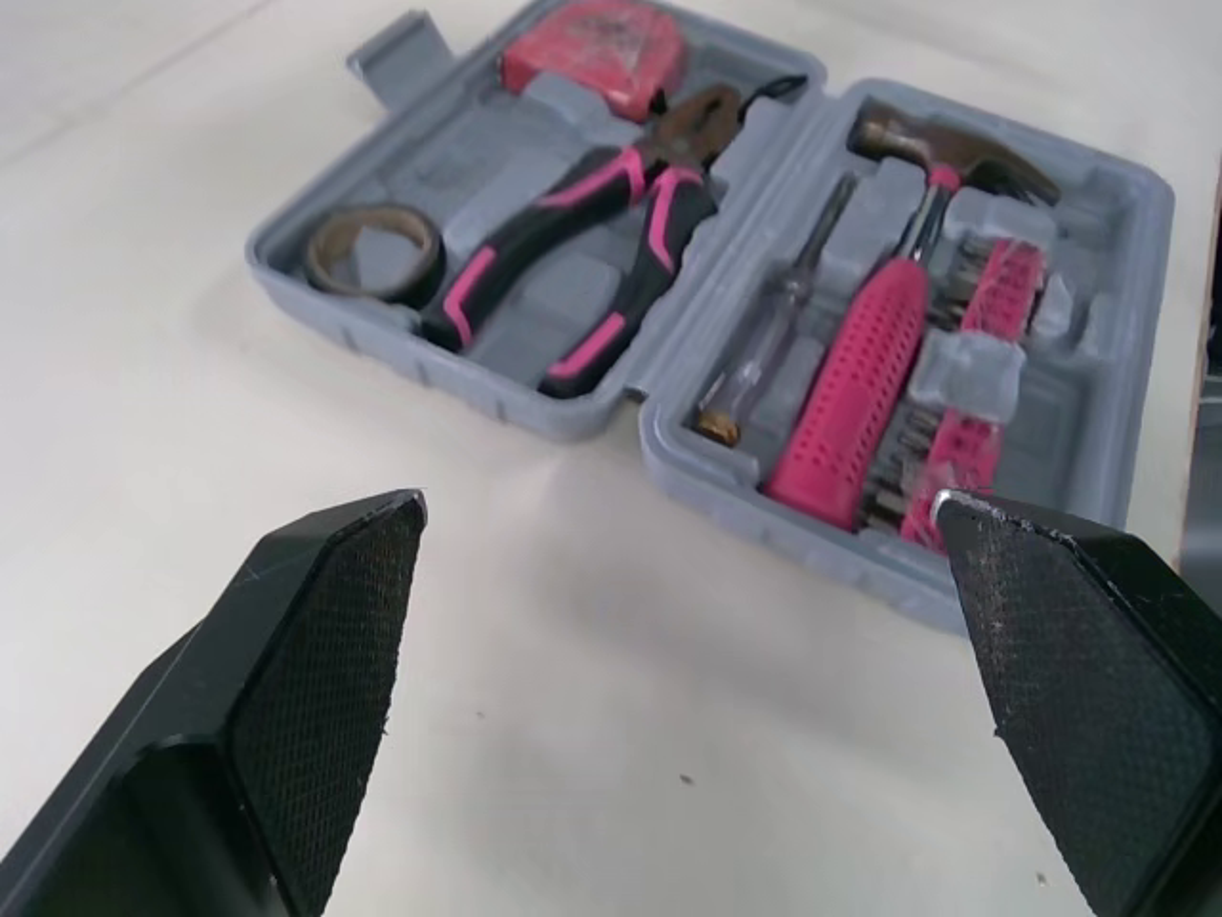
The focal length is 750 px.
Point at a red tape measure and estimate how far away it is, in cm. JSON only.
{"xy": [594, 39], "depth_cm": 28.7}
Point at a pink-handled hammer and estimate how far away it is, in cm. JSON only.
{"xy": [869, 365], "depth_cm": 21.5}
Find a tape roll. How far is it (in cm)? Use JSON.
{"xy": [377, 247], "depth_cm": 23.5}
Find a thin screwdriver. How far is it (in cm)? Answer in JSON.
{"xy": [774, 316], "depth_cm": 22.9}
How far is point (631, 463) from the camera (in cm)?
21.1
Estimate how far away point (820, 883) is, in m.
0.157
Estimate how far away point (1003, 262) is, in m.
0.243
